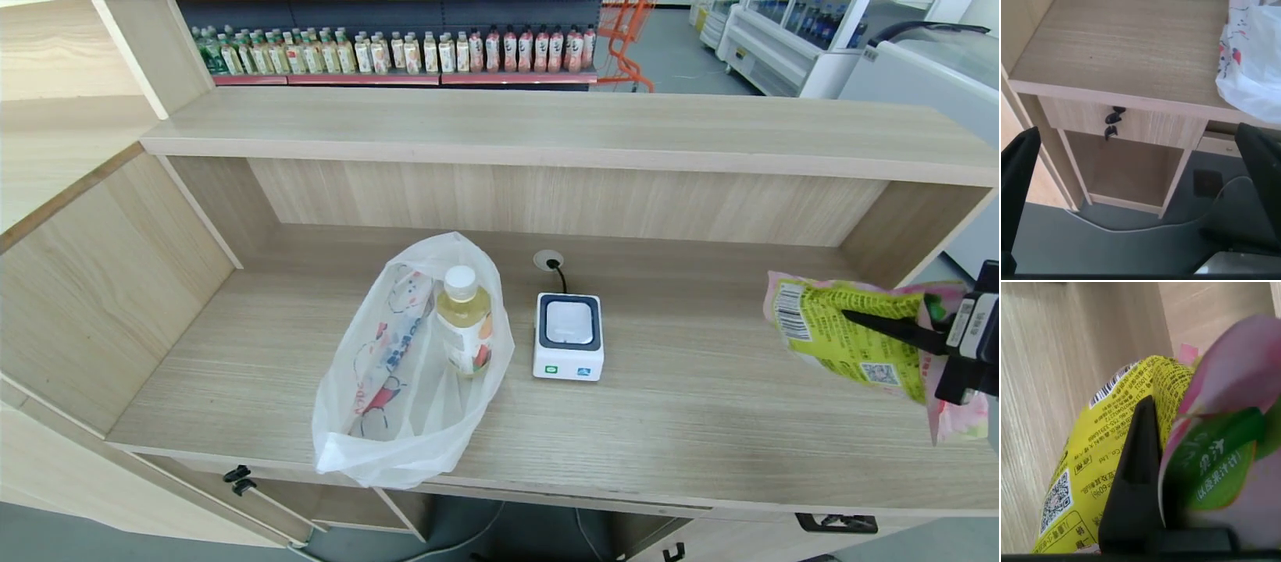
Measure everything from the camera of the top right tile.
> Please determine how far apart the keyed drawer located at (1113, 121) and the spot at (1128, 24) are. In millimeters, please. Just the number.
171
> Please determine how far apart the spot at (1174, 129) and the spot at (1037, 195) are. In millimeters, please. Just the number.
537
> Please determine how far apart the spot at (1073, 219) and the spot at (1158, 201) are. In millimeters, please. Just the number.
318
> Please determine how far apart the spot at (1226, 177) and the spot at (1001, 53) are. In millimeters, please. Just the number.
905
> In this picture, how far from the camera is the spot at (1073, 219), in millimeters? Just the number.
900
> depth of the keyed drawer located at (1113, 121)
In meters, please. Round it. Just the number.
0.39
